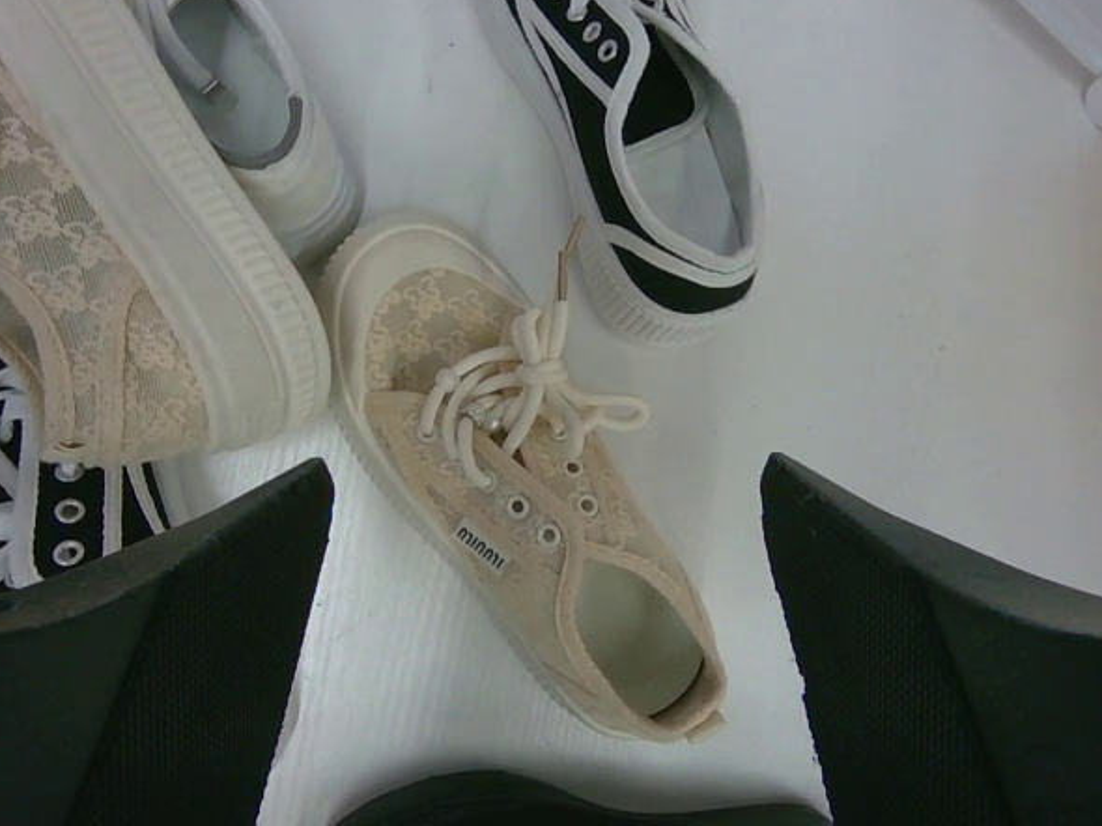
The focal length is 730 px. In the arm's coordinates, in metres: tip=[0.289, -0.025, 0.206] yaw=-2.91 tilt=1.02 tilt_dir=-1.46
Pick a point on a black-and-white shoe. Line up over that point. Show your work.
Black-and-white shoe: at (585, 12)
Going straight down, the gripper lands at: (477, 475)
Gap right in the image ≈ 0.040 m
Gap up in the image ≈ 0.183 m
Image right, in the arm's axes = (cos(yaw), sin(yaw)) = (cos(-2.91), sin(-2.91)) = (-0.973, -0.230)
Image up, in the arm's axes = (-sin(yaw), cos(yaw)) = (0.230, -0.973)
Move = gap right · image right + gap up · image up = 0.040 · (-0.973, -0.230) + 0.183 · (0.230, -0.973) = (0.003, -0.187) m
Goal = tip + move = (0.289, -0.025) + (0.003, -0.187) = (0.292, -0.212) m
Distance to move = √(0.003² + (-0.187)²) = 0.187 m
Lined up already (within 0.02 m)? 0.187 ≥ 0.02, so no
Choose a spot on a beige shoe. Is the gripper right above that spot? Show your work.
Beige shoe: at (469, 423)
Going straight down, the gripper lands at: (477, 475)
Gap right in the image ≈ -0.004 m
Gap up in the image ≈ 0.019 m
Image right, in the arm's axes = (cos(yaw), sin(yaw)) = (cos(-2.91), sin(-2.91)) = (-0.973, -0.230)
Image up, in the arm's axes = (-sin(yaw), cos(yaw)) = (0.230, -0.973)
Move = gap right · image right + gap up · image up = -0.004 · (-0.973, -0.230) + 0.019 · (0.230, -0.973) = (0.008, -0.018) m
Goal = tip + move = (0.289, -0.025) + (0.008, -0.018) = (0.297, -0.043) m
Distance to move = √(0.008² + (-0.018)²) = 0.01970 m
Lined up (within 0.02 m)? 0.01970 < 0.02, so yes
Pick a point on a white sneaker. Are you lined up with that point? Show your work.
White sneaker: at (225, 51)
Going straight down, the gripper lands at: (477, 475)
Gap right in the image ≈ -0.105 m
Gap up in the image ≈ 0.176 m
Image right, in the arm's axes = (cos(yaw), sin(yaw)) = (cos(-2.91), sin(-2.91)) = (-0.973, -0.230)
Image up, in the arm's axes = (-sin(yaw), cos(yaw)) = (0.230, -0.973)
Move = gap right · image right + gap up · image up = -0.105 · (-0.973, -0.230) + 0.176 · (0.230, -0.973) = (0.143, -0.147) m
Goal = tip + move = (0.289, -0.025) + (0.143, -0.147) = (0.432, -0.172) m
Distance to move = √(0.143² + (-0.147)²) = 0.205 m
Lined up (within 0.02 m)? 0.205 ≥ 0.02, so no
